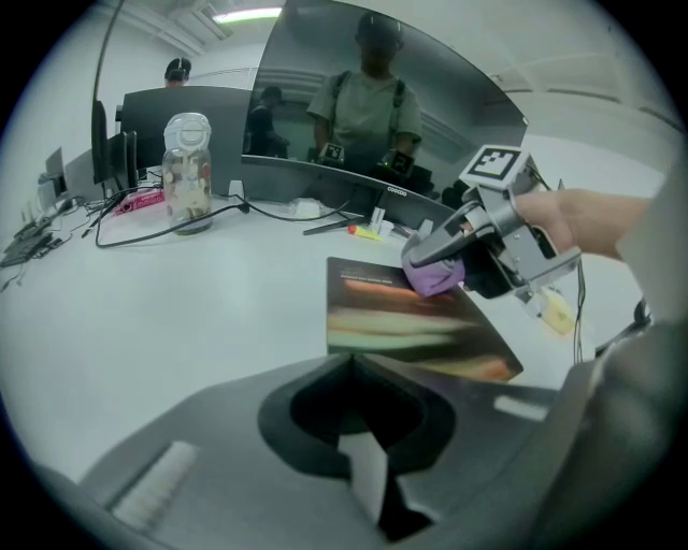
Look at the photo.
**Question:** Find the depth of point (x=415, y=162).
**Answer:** Approximately 278mm

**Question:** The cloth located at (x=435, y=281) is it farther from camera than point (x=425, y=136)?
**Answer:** No

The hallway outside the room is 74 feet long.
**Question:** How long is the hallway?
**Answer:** 74 feet.

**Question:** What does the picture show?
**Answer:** It shows a fisheye view of an office desk where a hand-held gripper is holding something purple over a dark, patterned mat.

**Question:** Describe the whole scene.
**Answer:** A white desk holds a curved monitor, a clear bottle, cables and a dark mat with streaks of colour. On the right, a hand works a metal gripper that is pressing a purple item onto the mat. Another person sits in the background, and the dark screen reflects someone standing.

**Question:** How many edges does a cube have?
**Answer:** A cube has 12 edges.

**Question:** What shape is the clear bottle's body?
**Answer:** The clear bottle's body is roughly cylindrical.

